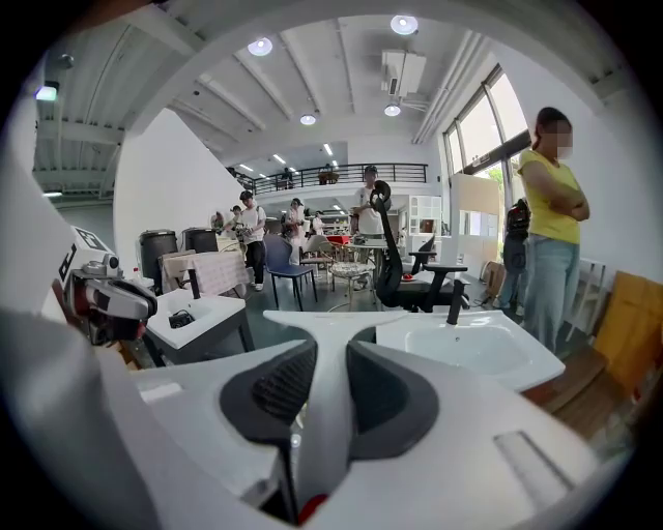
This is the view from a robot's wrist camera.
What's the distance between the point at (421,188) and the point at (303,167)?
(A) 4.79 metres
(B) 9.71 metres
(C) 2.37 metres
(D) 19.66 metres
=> A
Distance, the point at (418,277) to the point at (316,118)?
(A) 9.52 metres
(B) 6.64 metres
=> B
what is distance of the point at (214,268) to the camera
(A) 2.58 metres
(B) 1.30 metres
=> B
